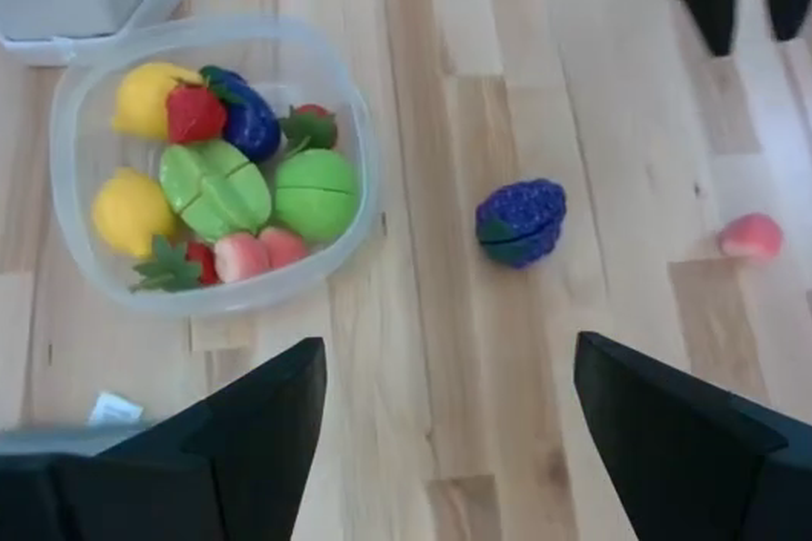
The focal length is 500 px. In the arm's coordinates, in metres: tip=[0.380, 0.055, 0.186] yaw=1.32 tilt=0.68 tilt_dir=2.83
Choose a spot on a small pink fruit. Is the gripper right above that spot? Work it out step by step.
Small pink fruit: at (238, 249)
Going straight down, the gripper lands at: (405, 408)
Offset right in the image ~ -0.089 m
Offset up in the image ~ 0.077 m
Image right, in the arm's axes = (cos(yaw), sin(yaw)) = (cos(1.32), sin(1.32)) = (0.248, 0.969)
Image up, in the arm's axes = (-sin(yaw), cos(yaw)) = (-0.969, 0.248)
Move = offset right * image right + offset up * image up = -0.089 * (0.248, 0.969) + 0.077 * (-0.969, 0.248) = (-0.097, -0.067) m
Target = tip + move = (0.380, 0.055) + (-0.097, -0.067) = (0.283, -0.012) m
Length of the move = sqrt((-0.097)**2 + (-0.067)**2) = 0.118 m
Lined up (within 0.02 m)? 0.118 >= 0.02, so no
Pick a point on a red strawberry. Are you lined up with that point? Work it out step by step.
Red strawberry: at (193, 106)
Going straight down, the gripper lands at: (405, 408)
Offset right in the image ~ -0.115 m
Offset up in the image ~ 0.151 m
Image right, in the arm's axes = (cos(yaw), sin(yaw)) = (cos(1.32), sin(1.32)) = (0.248, 0.969)
Image up, in the arm's axes = (-sin(yaw), cos(yaw)) = (-0.969, 0.248)
Move = offset right * image right + offset up * image up = -0.115 * (0.248, 0.969) + 0.151 * (-0.969, 0.248) = (-0.175, -0.074) m
Target = tip + move = (0.380, 0.055) + (-0.175, -0.074) = (0.205, -0.019) m
Length of the move = sqrt((-0.175)**2 + (-0.074)**2) = 0.190 m
Lined up (within 0.02 m)? 0.190 >= 0.02, so no
